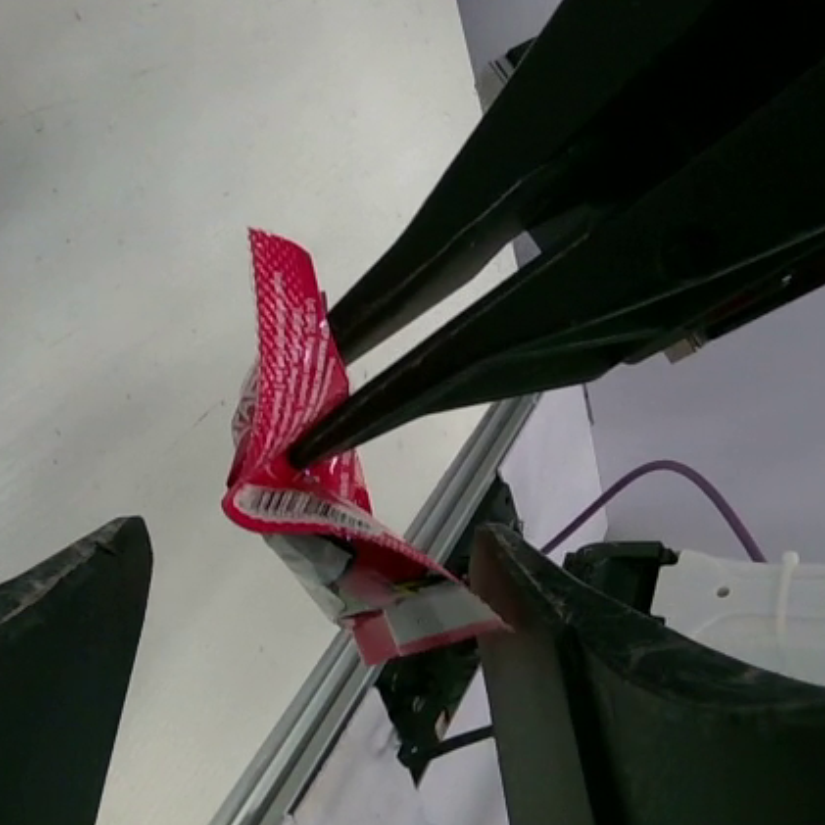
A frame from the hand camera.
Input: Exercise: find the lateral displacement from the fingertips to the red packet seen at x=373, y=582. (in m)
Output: right 0.012 m
